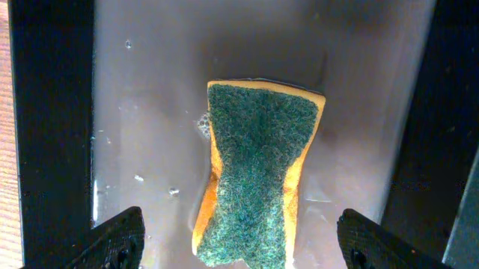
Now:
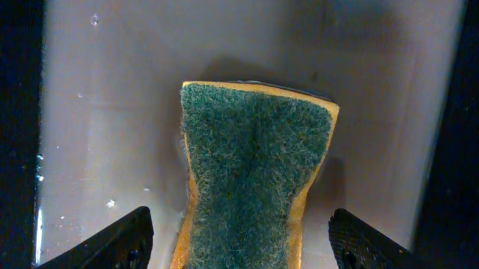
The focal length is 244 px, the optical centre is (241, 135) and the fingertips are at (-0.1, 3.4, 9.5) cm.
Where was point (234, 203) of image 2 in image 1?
[247, 171]
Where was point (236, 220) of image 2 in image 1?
[249, 183]
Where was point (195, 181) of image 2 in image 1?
[220, 155]
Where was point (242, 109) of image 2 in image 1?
[252, 102]
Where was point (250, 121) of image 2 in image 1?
[258, 111]
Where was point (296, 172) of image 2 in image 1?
[290, 148]
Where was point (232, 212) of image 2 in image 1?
[246, 178]
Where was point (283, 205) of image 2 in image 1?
[279, 172]
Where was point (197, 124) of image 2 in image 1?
[220, 114]
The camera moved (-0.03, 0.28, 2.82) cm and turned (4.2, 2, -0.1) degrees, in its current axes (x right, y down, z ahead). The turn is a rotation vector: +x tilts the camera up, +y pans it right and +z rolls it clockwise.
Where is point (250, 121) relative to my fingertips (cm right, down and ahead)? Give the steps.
In image 1: (258, 111)
Lens distortion: small
With the camera's turn undone = (258, 111) rotated by (-4.2, -2, 0.1) degrees = (249, 129)
Parallax in y = 129 - 121 = 8 px, too small to triangulate
Estimated depth ~ 8.3 cm
Right of the camera = (x - centre x) * depth / focal length = (250 - 241) * 8.3 / 244 = 0.3 cm
Down from the camera = (y - centre y) * depth / focal length = (121 - 135) * 8.3 / 244 = -0.5 cm
Offset = (right, down, depth) - fingertips = (0.3, -0.5, 8.3) - (-0.1, 3.4, 9.5) = (0.4, -3.9, -1.2) cm
Between the fingers? no
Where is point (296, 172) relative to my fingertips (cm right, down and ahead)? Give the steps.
In image 1: (290, 148)
Lens distortion: small
With the camera's turn undone = (290, 148) rotated by (-4.2, -2, 0.1) degrees = (281, 166)
Parallax in x = 281 - 296 = -15 px
Pixels from centre = 281 - 241 = 40 px
Depth = (focal length * move right - pixels from centre * move ahead) / parallax = (244 * (-0.03) - 40 * 2.82) / (-15) = (-7.32 - 112.8) / (-15) = -120.12 / (-15) = 8.0 cm
Right of the camera = (x - centre x) * depth / focal length = (296 - 241) * 8.0 / 244 = 1.8 cm
Down from the camera = (y - centre y) * depth / focal length = (172 - 135) * 8.0 / 244 = 1.2 cm
Offset = (right, down, depth) - fingertips = (1.8, 1.2, 8.0) - (-0.1, 3.4, 9.5) = (1.9, -2.2, -1.5) cm
Between the fingers? no
